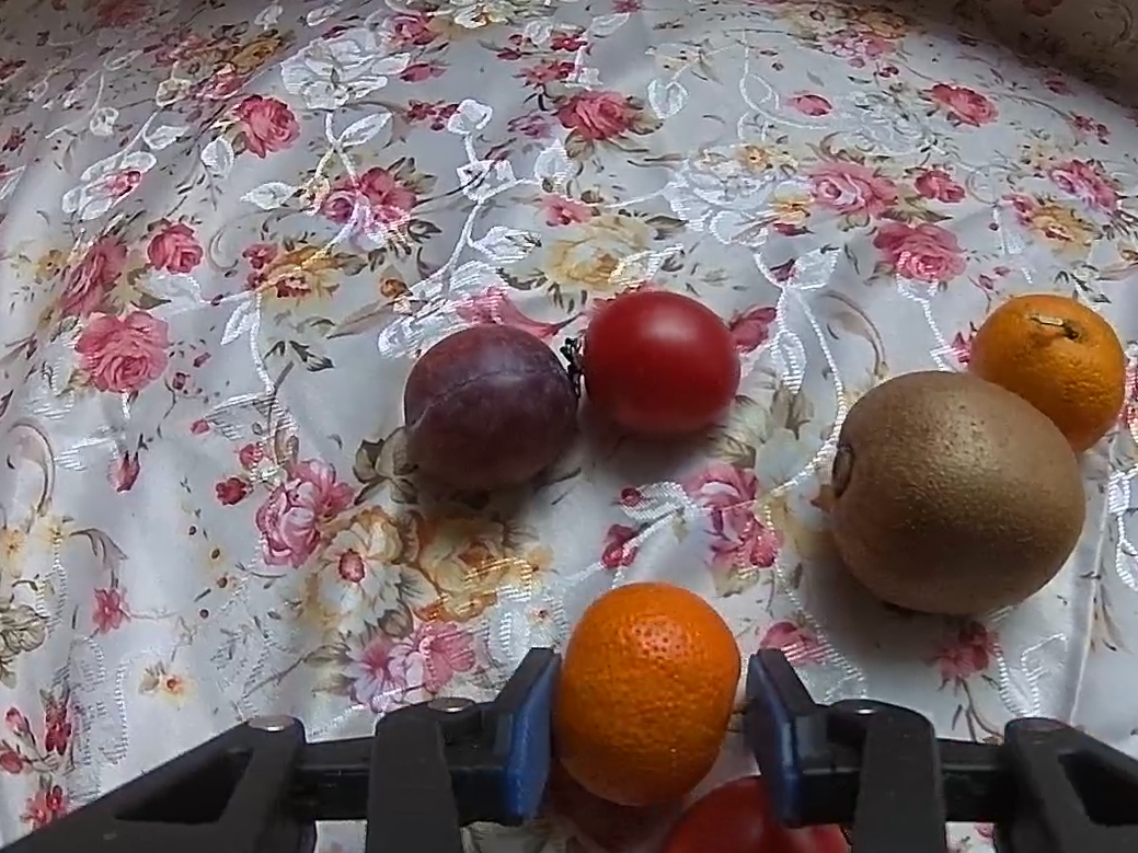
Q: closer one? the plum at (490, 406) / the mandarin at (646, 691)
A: The mandarin.
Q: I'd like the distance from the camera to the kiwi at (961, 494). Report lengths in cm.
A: 14.6 centimeters.
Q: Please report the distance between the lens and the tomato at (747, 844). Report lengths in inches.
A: 5.0 inches.
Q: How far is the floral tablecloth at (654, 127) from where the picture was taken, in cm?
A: 23.1 centimeters.
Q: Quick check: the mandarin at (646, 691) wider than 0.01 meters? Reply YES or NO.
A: YES.
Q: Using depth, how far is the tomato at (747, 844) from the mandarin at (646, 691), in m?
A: 0.033 meters.
